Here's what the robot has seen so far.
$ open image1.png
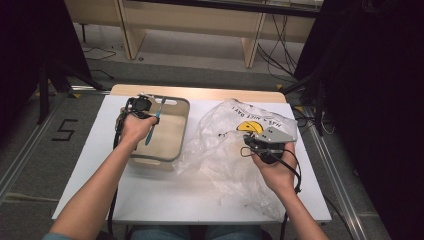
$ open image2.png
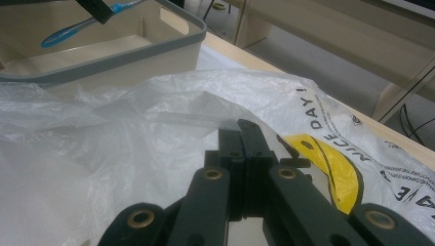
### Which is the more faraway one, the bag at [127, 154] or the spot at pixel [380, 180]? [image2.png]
The bag at [127, 154]

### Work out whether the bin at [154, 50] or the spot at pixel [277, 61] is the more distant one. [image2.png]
The spot at pixel [277, 61]

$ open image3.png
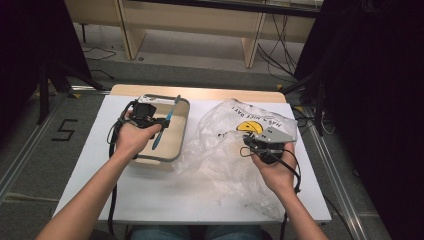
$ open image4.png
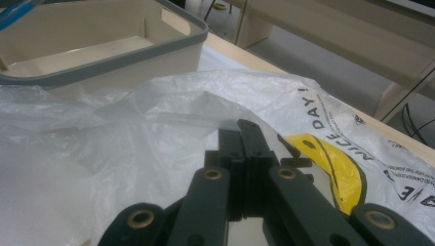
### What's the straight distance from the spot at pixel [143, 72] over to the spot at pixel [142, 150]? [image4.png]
10.2 cm

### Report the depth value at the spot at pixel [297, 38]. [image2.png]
233.4 cm

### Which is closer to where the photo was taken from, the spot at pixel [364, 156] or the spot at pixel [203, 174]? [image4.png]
The spot at pixel [203, 174]

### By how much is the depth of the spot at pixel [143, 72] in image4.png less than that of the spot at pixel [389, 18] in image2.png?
89.6 cm

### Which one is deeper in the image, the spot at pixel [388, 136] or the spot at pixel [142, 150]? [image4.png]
The spot at pixel [388, 136]

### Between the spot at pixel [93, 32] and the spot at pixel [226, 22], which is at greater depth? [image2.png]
The spot at pixel [226, 22]

